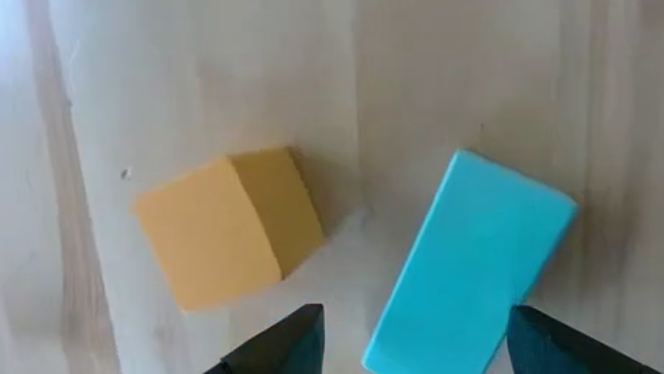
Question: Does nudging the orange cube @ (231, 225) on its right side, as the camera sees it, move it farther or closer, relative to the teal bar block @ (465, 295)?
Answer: farther

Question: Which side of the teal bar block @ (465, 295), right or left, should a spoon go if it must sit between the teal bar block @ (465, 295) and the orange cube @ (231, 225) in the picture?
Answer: left

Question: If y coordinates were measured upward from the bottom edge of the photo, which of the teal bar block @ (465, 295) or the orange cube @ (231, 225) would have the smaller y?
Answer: the teal bar block

